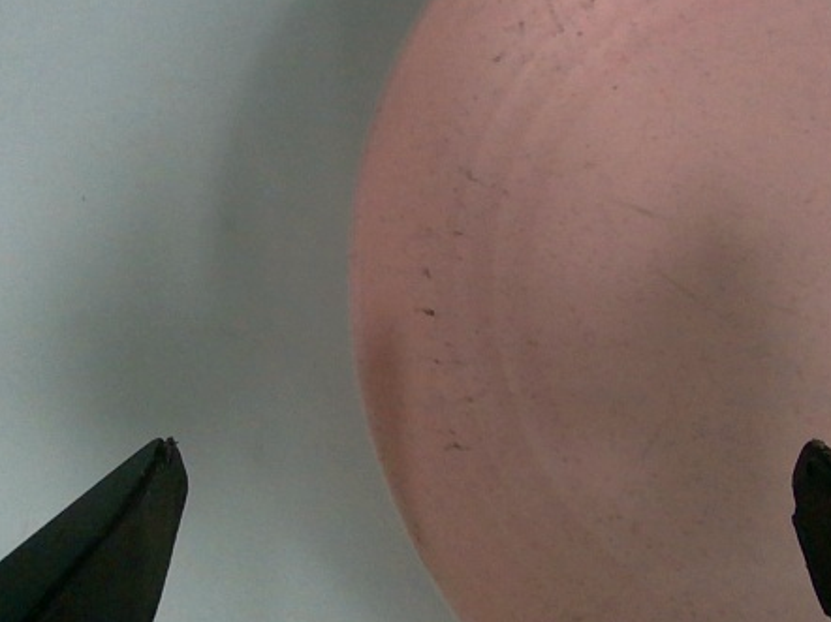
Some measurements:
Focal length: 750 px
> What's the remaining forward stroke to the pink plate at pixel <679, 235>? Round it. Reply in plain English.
Counting only the direction the gripper points, the pink plate at pixel <679, 235> is ahead of the jaw tips by 0.07 metres.
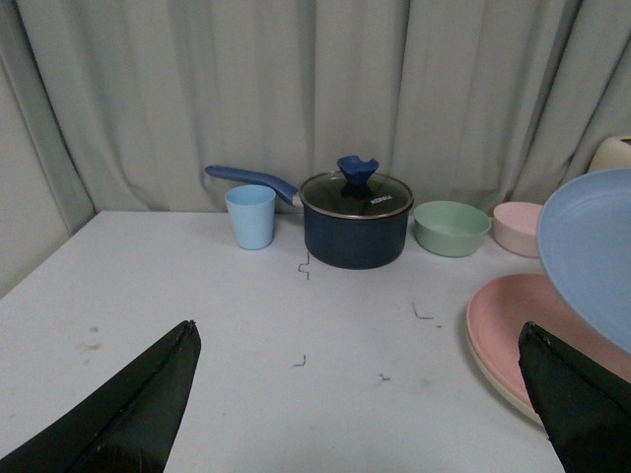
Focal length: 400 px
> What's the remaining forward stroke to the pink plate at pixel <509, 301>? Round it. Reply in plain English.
Counting only the direction the gripper points, the pink plate at pixel <509, 301> is ahead of the jaw tips by 0.30 metres.
